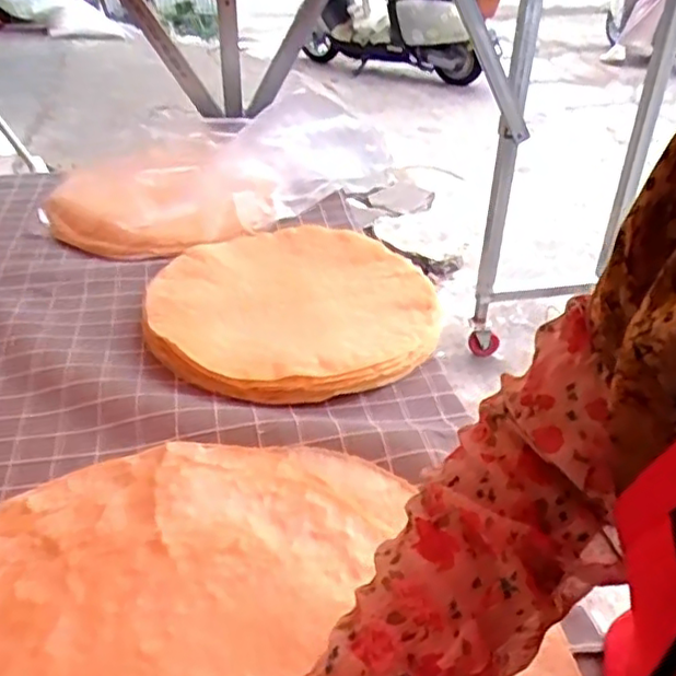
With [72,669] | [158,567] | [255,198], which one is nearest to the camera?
[72,669]

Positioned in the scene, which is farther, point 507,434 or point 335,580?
point 335,580

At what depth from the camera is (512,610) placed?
0.340 m

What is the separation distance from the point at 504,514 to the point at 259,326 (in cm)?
51.9

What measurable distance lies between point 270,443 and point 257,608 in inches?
7.61

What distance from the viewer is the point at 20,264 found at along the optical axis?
3.260 feet

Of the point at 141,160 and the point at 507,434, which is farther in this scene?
the point at 141,160

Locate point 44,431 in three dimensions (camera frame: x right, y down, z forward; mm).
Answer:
(-297, 95, 710)

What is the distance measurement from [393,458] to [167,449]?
0.698ft

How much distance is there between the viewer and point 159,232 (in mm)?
1018

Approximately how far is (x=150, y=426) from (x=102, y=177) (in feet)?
1.860

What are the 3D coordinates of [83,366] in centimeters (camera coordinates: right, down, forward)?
(-28.3, 3.2, 78.1)

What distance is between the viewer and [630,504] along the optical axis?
28.8 centimetres

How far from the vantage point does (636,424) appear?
269 mm

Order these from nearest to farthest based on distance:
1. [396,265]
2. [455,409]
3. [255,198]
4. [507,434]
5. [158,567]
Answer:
[507,434], [158,567], [455,409], [396,265], [255,198]

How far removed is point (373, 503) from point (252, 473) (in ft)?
0.366

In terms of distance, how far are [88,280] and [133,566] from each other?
1.710ft

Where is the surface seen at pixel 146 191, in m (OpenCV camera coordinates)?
(-0.293, -0.223, 1.070)

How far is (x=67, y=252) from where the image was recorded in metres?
1.021

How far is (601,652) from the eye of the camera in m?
0.518

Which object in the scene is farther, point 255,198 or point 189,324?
point 255,198

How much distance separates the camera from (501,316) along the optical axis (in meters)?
2.135

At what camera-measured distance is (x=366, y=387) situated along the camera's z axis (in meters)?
0.755
